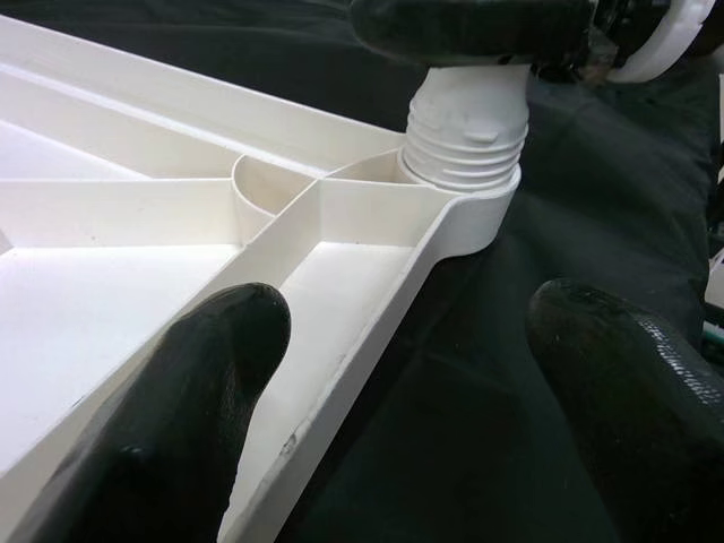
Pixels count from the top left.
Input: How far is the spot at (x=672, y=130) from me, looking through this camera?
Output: 0.330 meters
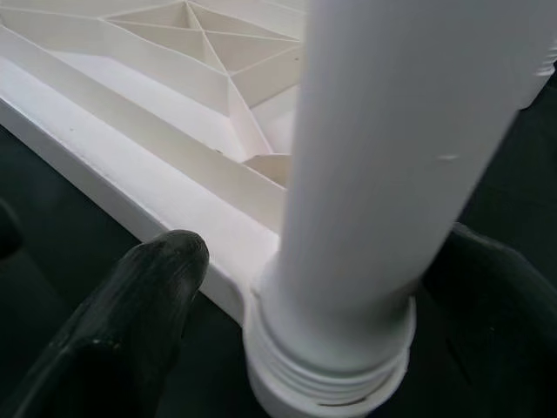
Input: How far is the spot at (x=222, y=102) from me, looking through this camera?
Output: 0.221 meters
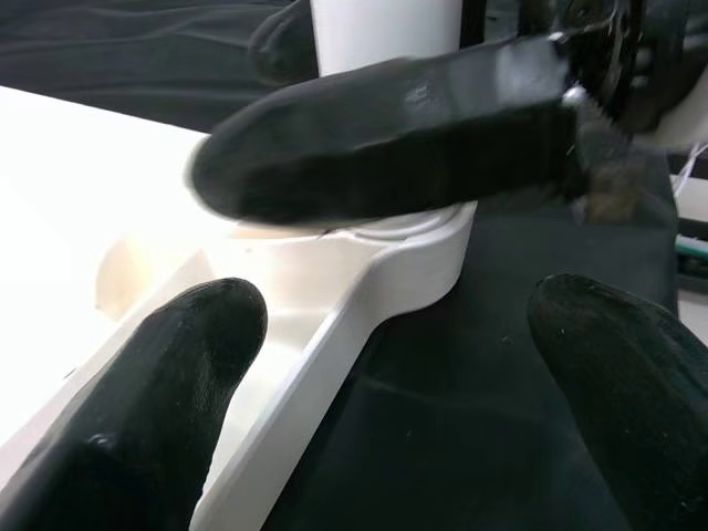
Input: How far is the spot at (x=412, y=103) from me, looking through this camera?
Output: 0.075 meters
